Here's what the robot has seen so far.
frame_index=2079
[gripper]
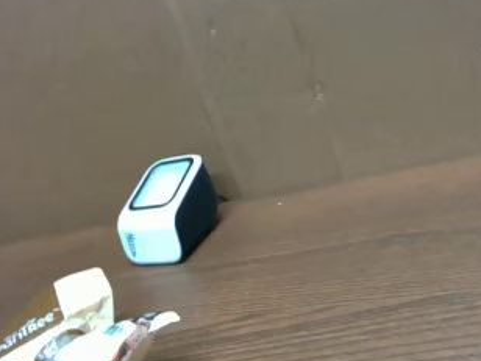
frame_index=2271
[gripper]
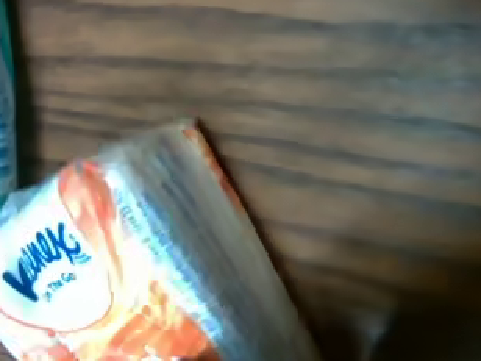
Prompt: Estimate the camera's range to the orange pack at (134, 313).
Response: 9.3 cm

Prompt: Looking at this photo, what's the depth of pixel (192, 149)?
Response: 9.4 cm

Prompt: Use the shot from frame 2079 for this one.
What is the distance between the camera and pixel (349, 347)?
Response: 36.4 cm

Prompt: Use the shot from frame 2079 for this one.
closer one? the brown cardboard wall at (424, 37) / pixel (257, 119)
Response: the brown cardboard wall at (424, 37)

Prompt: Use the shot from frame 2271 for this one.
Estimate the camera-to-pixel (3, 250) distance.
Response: 10.4 cm

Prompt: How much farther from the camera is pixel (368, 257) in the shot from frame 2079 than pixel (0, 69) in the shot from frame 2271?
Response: 35.7 cm

